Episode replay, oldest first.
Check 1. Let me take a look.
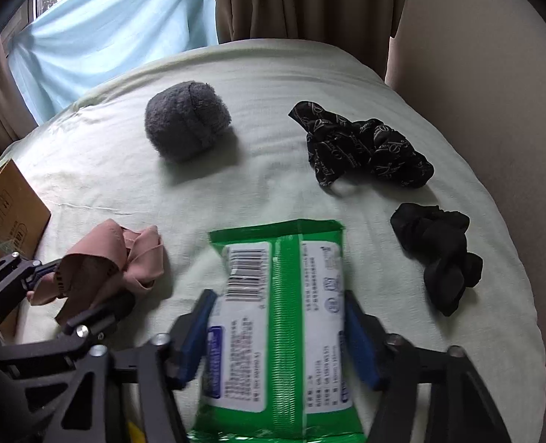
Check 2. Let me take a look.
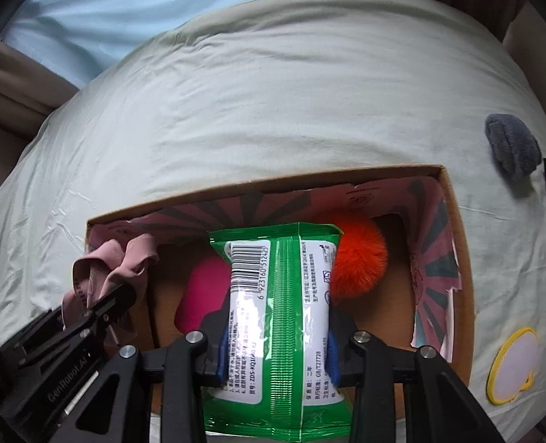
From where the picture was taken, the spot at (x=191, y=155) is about 0.280 m away.
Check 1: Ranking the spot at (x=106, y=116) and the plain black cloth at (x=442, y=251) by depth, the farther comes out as the spot at (x=106, y=116).
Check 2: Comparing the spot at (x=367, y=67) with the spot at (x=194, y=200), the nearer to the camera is the spot at (x=194, y=200).
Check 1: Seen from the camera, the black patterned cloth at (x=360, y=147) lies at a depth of 0.154 m.
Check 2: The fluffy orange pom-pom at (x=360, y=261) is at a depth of 0.154 m.
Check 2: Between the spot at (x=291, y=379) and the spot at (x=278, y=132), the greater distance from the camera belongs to the spot at (x=278, y=132).
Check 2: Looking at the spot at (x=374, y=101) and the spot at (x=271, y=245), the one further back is the spot at (x=374, y=101).
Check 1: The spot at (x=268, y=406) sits 0.064 m from the camera.
